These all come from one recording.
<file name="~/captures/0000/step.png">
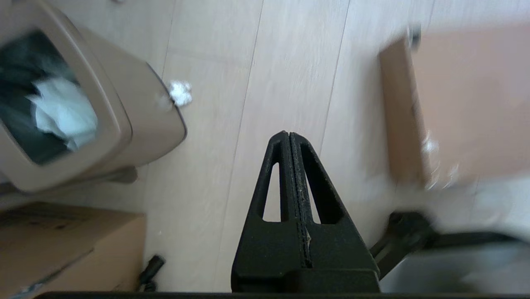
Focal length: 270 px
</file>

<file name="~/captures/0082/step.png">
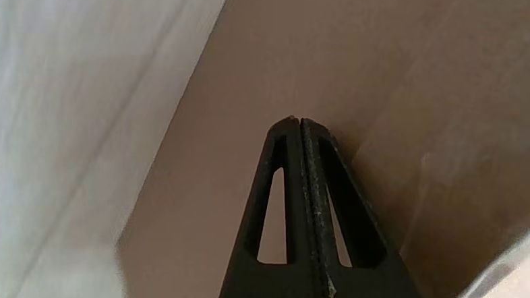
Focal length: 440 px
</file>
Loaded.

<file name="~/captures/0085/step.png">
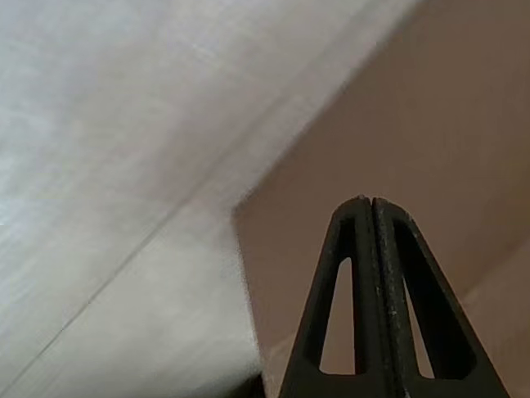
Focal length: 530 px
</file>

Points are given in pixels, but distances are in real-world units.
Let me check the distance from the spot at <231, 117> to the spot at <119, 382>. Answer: Estimated: 0.284 meters.
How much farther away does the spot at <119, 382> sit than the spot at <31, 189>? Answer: Something like 0.190 meters.
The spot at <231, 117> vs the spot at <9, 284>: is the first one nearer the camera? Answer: yes
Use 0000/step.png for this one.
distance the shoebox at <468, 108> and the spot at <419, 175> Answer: Roughly 0.151 meters in a straight line.
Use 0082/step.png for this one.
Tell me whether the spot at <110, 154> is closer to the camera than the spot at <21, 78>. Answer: no
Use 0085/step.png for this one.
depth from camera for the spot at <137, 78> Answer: It's about 0.199 meters away.
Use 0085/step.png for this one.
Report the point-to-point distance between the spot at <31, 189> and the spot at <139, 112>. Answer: It comes to 0.060 meters.
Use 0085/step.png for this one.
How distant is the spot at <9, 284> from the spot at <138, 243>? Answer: Just about 0.069 meters.
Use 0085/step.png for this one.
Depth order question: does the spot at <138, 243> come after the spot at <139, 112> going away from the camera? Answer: yes
